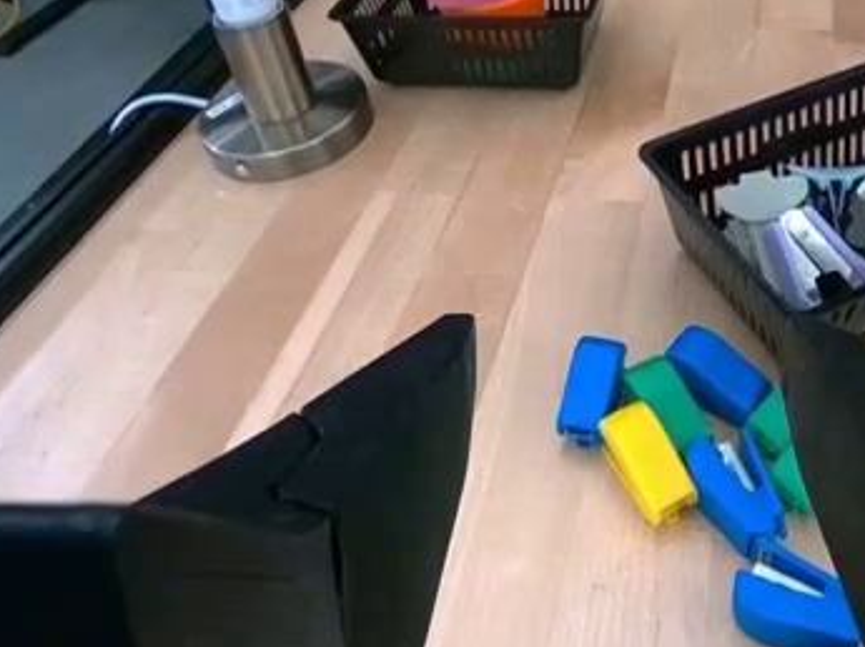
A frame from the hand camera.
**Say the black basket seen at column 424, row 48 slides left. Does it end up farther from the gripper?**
Yes

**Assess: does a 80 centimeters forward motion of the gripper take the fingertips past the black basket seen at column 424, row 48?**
Yes

